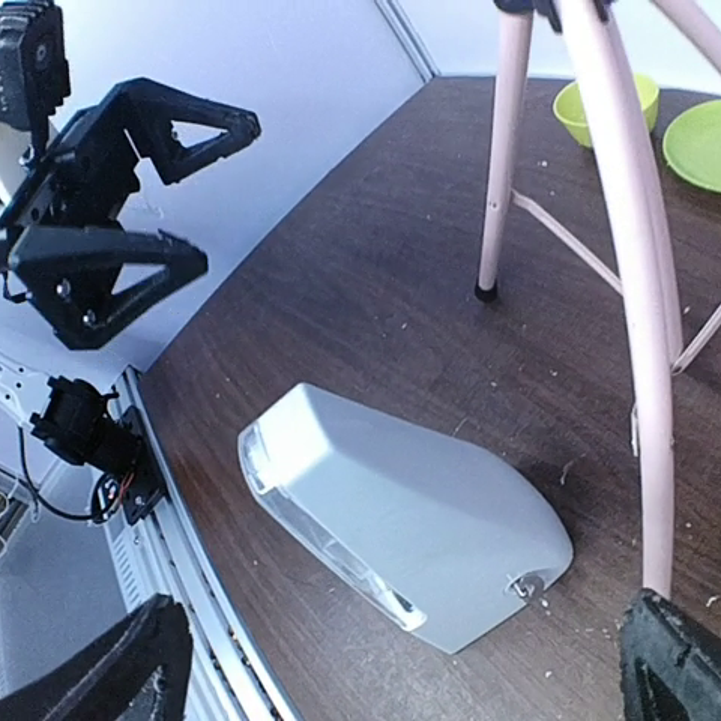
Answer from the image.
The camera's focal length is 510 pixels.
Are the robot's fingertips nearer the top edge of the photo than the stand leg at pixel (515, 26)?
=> no
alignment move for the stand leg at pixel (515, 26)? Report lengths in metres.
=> 0.043 to the right / 0.136 up
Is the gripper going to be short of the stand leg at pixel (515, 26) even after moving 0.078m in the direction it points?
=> yes
